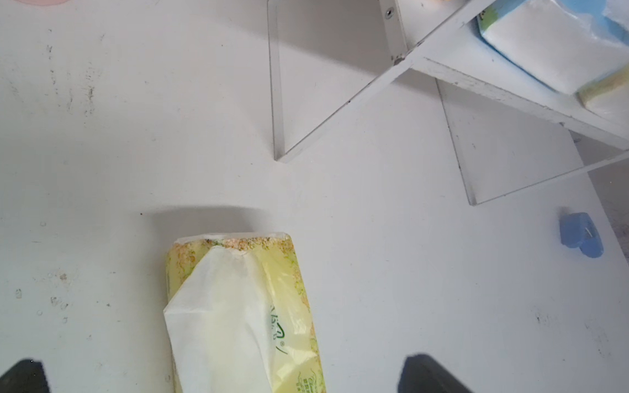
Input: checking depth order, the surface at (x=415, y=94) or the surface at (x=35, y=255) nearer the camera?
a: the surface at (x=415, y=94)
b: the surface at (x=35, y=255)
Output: b: the surface at (x=35, y=255)
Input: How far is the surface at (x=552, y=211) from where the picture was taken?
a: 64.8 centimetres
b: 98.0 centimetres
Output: a: 64.8 centimetres
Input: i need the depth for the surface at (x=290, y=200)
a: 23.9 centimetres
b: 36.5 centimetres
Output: b: 36.5 centimetres
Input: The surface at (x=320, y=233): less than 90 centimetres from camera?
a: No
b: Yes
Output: b: Yes
